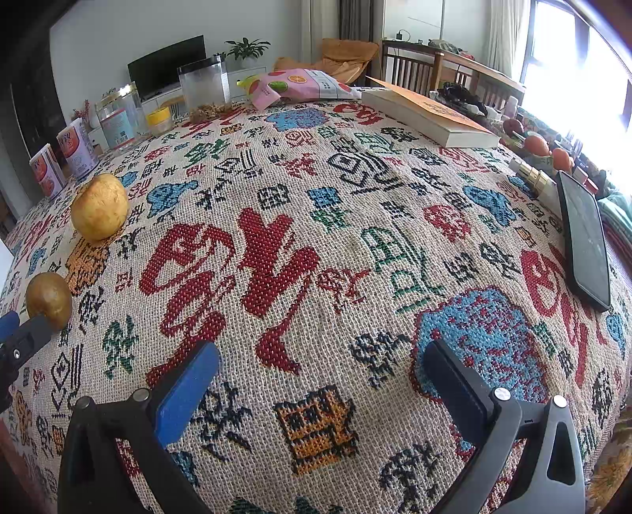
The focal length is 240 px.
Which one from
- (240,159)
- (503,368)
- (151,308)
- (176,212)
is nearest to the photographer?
(503,368)

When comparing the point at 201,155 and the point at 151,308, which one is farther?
the point at 201,155

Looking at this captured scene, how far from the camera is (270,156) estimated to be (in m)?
0.23

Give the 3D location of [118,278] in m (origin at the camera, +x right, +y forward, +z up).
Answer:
(-0.153, 0.138, -0.005)

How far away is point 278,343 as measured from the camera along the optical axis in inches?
4.50

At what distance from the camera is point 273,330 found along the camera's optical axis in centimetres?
11.9

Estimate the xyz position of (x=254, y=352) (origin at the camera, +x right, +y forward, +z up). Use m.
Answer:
(-0.032, 0.112, -0.039)

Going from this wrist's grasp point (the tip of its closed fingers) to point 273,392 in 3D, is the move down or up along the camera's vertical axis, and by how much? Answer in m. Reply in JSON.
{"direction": "down", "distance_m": 0.018}

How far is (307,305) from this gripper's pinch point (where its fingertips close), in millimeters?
21

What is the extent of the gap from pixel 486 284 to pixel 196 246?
0.649ft

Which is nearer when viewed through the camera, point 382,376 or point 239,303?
point 382,376

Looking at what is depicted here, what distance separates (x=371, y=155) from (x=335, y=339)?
0.18 meters

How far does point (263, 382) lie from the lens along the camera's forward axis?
4.04 inches

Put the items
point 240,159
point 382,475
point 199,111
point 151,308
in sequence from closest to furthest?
point 382,475
point 151,308
point 240,159
point 199,111

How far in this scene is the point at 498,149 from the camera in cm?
27.8

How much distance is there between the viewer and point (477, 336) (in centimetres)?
11.1

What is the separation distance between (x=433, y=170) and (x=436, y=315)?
0.536ft

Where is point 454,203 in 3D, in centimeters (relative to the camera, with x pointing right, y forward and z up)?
(11.6, 18.0, 5.8)

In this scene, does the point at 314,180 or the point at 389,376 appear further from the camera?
the point at 314,180

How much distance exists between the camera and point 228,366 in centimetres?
10.7

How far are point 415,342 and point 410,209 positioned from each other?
0.10 m

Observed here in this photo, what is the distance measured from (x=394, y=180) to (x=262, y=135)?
177mm

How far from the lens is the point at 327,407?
0.10 meters

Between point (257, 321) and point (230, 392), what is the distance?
39 millimetres

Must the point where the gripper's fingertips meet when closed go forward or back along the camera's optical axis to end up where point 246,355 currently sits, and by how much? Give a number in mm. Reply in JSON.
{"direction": "back", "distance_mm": 19}

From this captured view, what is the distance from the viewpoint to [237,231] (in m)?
0.16

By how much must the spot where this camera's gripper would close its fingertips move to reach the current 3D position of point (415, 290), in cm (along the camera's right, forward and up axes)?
(5.3, 0.2, 2.6)
